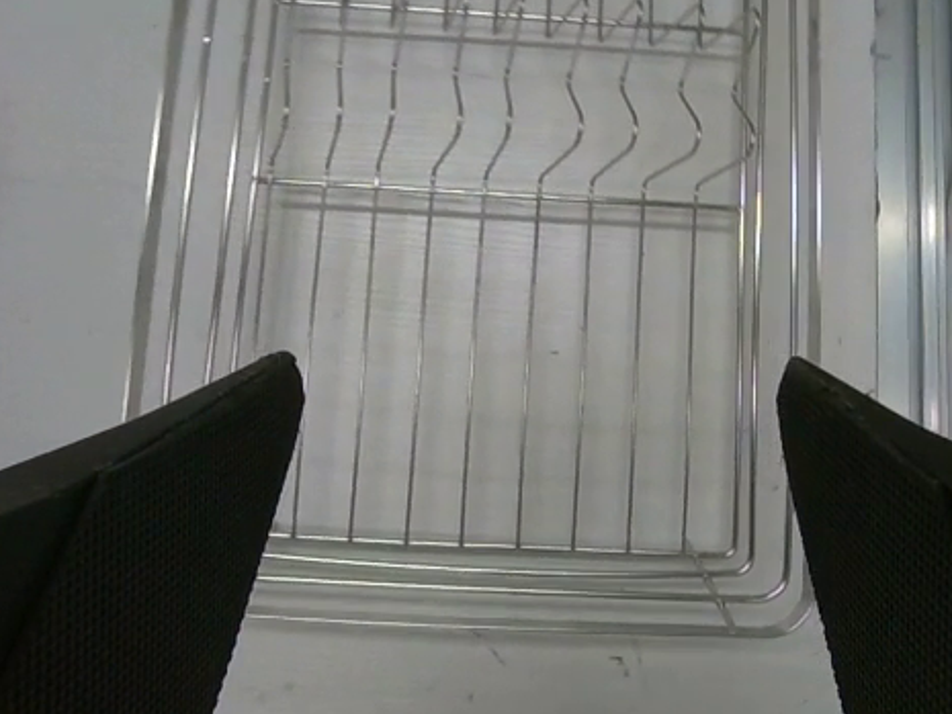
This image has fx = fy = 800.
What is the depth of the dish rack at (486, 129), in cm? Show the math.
Physical span ≈ 39.6 cm
Edges: (150, 197), (815, 217)
Span in pixels = √((815 − 150)² + (217 − 197)²) = 665 px
Distance = focal length × physical span / span in pixels = 800 × 39.6 / 665 = 47.6 cm
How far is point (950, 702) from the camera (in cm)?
8.3
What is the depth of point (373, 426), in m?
0.457
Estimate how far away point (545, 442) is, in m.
0.460
